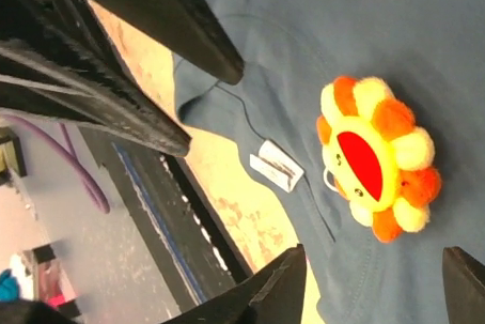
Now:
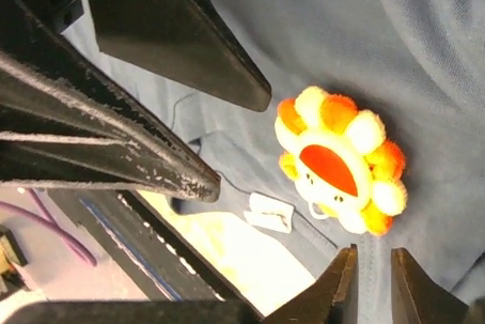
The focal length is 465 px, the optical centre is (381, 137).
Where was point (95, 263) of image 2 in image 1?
[108, 210]
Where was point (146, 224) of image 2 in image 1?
[185, 198]
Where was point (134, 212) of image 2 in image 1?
[173, 180]
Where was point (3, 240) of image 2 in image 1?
[9, 145]
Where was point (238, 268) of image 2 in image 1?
hidden
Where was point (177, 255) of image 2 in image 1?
[210, 241]
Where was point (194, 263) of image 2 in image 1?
[228, 257]
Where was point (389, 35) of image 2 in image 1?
out of view
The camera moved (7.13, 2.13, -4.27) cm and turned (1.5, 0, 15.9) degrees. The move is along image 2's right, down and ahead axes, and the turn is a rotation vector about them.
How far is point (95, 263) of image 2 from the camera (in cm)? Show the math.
Same point in image 1: (108, 210)
Lens distortion: small
Without the rotation = (108, 210) rotated by (-1.5, 0, -15.9) degrees = (139, 295)
Disparity in x = 139 − 95 = 44 px
Pixels from centre = 139 − 381 = -242 px
Depth = (focal length × move right − pixels from centre × move ahead) ÷ disparity = (465 × 7.13 − (-242) × (-4.27)) ÷ 44 = (3315.45 − 1033.34) ÷ 44 = 2282.11 ÷ 44 = 51.9 cm
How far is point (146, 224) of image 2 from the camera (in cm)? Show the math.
Same point in image 1: (185, 198)
Lens distortion: small
Without the rotation = (185, 198) rotated by (-1.5, 0, -15.9) degrees = (210, 262)
Disparity in x = 210 − 146 = 64 px
Pixels from centre = 210 − 381 = -171 px
Depth = (focal length × move right − pixels from centre × move ahead) ÷ disparity = (465 × 7.13 − (-171) × (-4.27)) ÷ 64 = (3315.45 − 730.17) ÷ 64 = 2585.28 ÷ 64 = 40.4 cm
